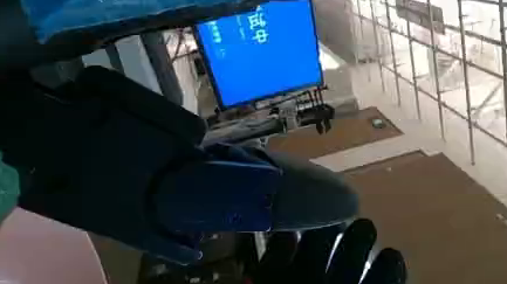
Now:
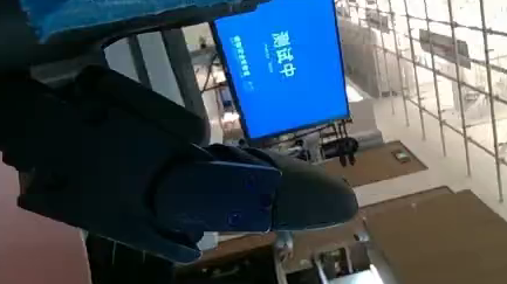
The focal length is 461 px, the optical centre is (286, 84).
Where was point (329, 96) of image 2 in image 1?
[303, 63]
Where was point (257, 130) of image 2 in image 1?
[231, 97]
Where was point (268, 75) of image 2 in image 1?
[240, 41]
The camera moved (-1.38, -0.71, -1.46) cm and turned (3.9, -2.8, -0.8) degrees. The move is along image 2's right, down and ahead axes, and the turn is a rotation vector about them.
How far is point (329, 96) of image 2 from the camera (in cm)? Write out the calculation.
Same point in image 1: (303, 63)
Lens distortion: small
Corrected for the turn = (303, 63) rotated by (-3.9, 2.8, 0.8) degrees = (326, 95)
Parallax in x = 326 - 329 = -3 px, too small to triangulate
Estimated depth: about 136.0 cm
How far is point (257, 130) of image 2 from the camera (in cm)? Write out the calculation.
Same point in image 1: (231, 97)
Lens distortion: small
Corrected for the turn = (231, 97) rotated by (-3.9, 2.8, 0.8) degrees = (253, 128)
Parallax in x = 253 - 257 = -4 px, too small to triangulate
Estimated depth: about 135.2 cm
